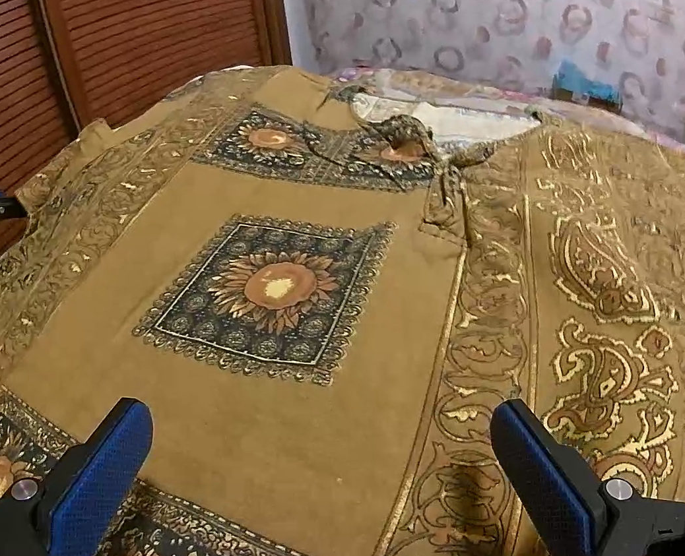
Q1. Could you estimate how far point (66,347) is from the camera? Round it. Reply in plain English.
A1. The camera is separated from point (66,347) by 16 cm.

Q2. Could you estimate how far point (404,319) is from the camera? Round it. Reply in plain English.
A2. The camera is separated from point (404,319) by 16 cm.

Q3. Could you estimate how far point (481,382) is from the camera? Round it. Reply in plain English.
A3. The camera is separated from point (481,382) by 14 cm.

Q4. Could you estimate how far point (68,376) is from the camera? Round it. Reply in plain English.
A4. The camera is separated from point (68,376) by 15 cm.

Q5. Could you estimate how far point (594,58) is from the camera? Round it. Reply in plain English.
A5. The camera is separated from point (594,58) by 145 cm.

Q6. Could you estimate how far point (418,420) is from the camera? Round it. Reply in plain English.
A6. The camera is separated from point (418,420) by 13 cm.

